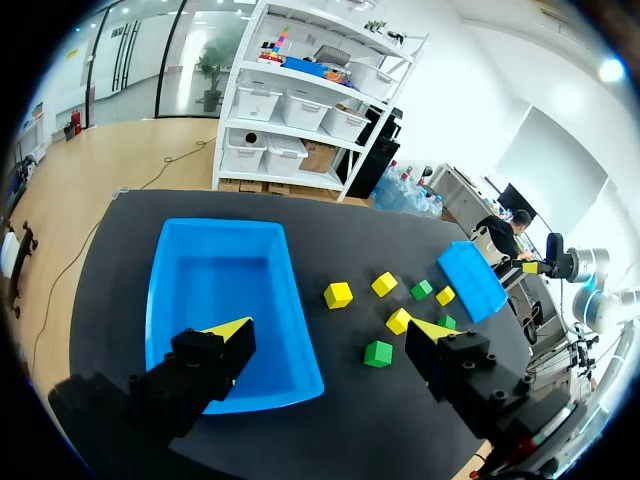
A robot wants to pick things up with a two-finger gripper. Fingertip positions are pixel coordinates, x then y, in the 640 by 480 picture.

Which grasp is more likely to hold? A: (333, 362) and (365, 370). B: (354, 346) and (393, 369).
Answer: B

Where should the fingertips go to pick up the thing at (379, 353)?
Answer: [[371, 374], [379, 339]]

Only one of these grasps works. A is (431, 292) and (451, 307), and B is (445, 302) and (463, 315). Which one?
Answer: A

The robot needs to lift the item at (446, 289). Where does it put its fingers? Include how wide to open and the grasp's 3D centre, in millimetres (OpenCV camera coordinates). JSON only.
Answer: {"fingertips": [[434, 287], [449, 309]], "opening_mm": 66, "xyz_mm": [263, 126, 434]}

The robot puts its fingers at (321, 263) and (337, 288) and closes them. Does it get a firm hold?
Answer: No

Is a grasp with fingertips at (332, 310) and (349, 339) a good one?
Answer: No

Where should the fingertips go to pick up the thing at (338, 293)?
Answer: [[332, 320], [340, 279]]

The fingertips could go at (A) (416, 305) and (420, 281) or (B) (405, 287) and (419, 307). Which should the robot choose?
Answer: A

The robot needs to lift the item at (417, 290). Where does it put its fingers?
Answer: [[412, 283], [425, 301]]

